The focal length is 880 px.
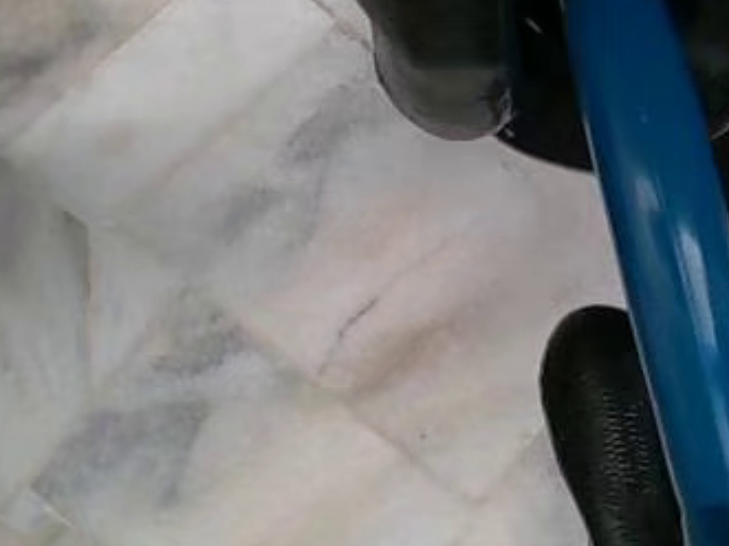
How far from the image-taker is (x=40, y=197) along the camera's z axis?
89.0 cm

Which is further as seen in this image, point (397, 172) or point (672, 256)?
point (397, 172)

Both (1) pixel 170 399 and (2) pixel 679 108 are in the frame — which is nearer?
(2) pixel 679 108

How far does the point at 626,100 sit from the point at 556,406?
0.154 feet

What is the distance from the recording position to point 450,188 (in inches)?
32.05

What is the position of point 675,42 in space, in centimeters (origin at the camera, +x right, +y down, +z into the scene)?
(2.4, -1.8, 6.4)

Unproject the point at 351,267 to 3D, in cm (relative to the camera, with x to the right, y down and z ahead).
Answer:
(-1.0, -0.7, 84.0)

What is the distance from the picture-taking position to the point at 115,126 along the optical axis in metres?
0.865

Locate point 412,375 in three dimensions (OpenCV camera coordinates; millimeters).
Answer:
(48, 94, 843)

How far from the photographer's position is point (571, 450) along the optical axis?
0.099 metres

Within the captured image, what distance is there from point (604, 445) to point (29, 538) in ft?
3.111

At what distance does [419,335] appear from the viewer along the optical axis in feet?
2.747

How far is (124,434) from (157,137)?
11.40 inches

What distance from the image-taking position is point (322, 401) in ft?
2.834

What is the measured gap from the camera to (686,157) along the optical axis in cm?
6.3

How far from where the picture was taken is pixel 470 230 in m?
0.816

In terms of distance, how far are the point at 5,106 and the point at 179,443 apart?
1.192 ft

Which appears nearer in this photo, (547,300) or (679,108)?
(679,108)

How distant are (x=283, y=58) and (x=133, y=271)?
250 mm

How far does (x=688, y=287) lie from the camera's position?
64 millimetres

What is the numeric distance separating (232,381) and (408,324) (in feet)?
0.587
